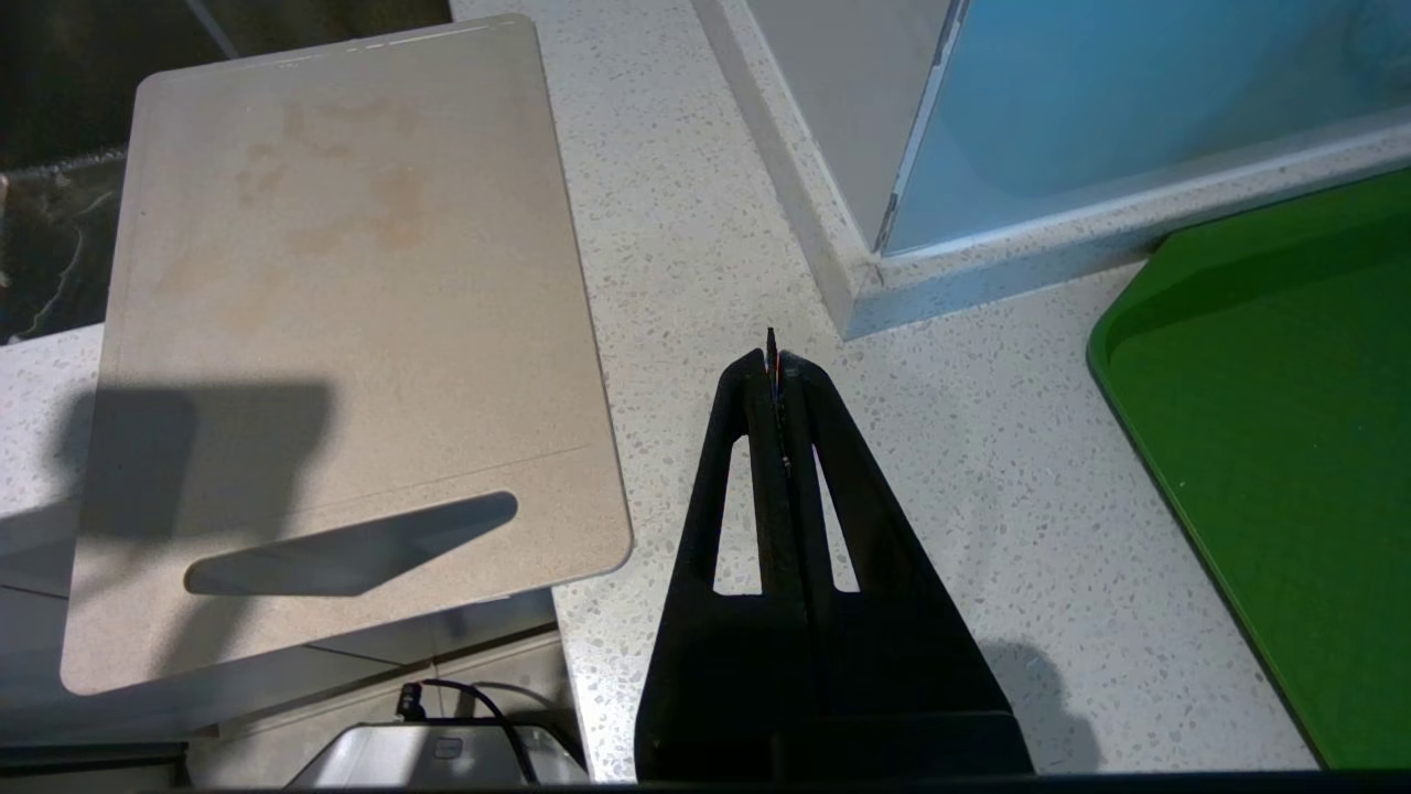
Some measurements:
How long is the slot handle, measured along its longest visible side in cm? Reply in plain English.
Along its longest axis, the slot handle measures 13.3 centimetres.
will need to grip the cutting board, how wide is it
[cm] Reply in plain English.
The cutting board measures 24.3 centimetres across.
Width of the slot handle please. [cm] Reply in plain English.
The breadth of the slot handle is about 3.1 centimetres.
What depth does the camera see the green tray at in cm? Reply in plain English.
The estimated depth of the green tray from the camera is 33.8 centimetres.
